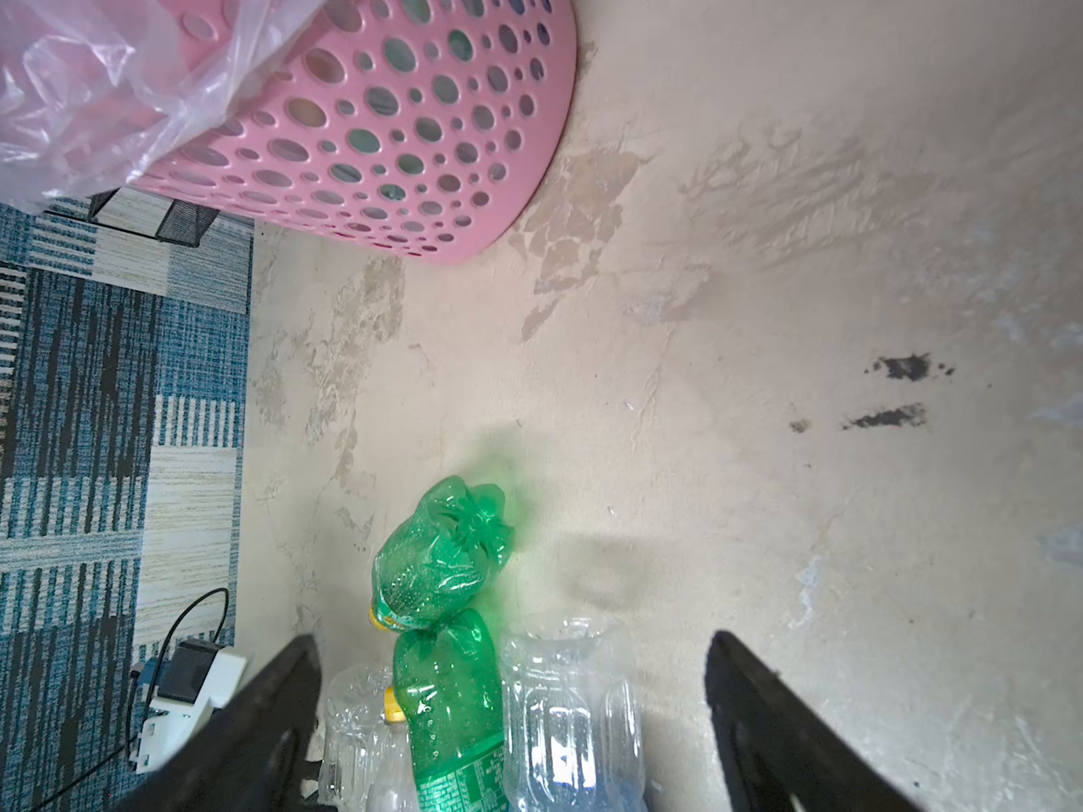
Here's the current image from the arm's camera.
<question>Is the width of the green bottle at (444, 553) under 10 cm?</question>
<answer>yes</answer>
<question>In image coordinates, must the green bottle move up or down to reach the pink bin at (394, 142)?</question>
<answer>up</answer>
